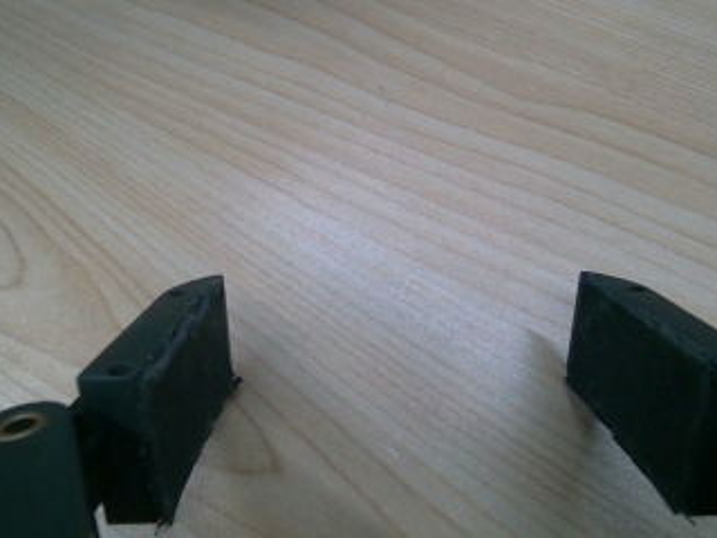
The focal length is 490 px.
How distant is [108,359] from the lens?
0.062 m

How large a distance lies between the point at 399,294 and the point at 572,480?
52 millimetres

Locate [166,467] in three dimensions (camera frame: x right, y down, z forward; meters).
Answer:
(-0.026, 0.027, 0.065)

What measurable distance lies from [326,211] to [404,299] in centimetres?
3.1

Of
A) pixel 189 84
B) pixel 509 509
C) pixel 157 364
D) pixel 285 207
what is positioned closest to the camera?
pixel 157 364

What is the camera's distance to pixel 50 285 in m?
0.114

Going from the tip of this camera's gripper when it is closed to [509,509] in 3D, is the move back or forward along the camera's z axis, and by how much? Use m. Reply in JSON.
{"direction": "back", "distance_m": 0.021}

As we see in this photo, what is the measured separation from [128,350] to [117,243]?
0.212 ft

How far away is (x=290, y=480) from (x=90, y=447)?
4.5 cm

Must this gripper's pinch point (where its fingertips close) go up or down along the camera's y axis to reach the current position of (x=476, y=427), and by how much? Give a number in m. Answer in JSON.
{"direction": "down", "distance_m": 0.024}

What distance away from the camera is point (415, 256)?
119 mm

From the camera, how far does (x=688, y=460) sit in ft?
0.208

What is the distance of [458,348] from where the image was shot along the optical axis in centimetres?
10.7

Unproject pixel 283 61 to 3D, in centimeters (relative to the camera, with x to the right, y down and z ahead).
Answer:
(-2.4, -6.6, 15.4)

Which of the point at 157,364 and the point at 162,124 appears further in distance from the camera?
the point at 162,124

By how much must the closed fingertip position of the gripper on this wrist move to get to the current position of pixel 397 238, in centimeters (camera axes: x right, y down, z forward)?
(0.1, -1.6, 0.9)

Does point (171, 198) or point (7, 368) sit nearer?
point (7, 368)

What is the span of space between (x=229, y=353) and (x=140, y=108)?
8.7cm

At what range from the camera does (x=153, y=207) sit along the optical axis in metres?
0.125

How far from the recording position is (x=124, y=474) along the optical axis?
6.2 centimetres

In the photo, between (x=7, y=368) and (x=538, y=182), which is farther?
(x=538, y=182)

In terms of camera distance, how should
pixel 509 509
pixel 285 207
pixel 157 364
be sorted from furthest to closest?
pixel 285 207 → pixel 509 509 → pixel 157 364

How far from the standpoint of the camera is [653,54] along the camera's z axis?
0.518ft

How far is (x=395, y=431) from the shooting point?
0.099 meters

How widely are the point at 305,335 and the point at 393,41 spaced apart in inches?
4.15

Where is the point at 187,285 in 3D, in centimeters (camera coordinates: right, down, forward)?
(-3.0, 0.3, 8.6)

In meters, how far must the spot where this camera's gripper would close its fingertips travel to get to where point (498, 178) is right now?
0.048
